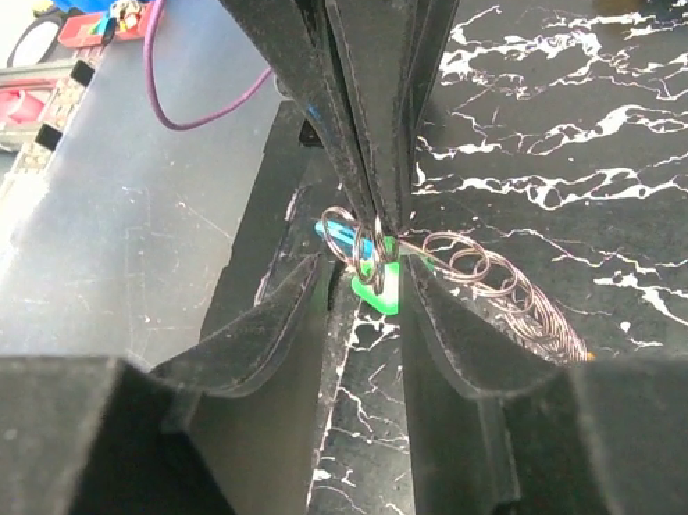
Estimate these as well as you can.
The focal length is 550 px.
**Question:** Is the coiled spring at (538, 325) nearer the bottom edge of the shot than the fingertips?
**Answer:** Yes

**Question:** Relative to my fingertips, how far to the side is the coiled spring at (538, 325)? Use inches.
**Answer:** Right by 4.7 in

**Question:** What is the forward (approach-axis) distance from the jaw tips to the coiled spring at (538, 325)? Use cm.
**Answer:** About 9.4 cm

